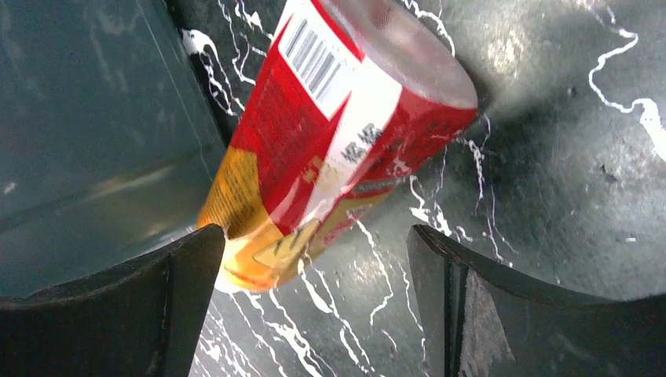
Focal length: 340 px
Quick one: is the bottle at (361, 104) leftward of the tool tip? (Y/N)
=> N.
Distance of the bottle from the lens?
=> 10.2 cm.
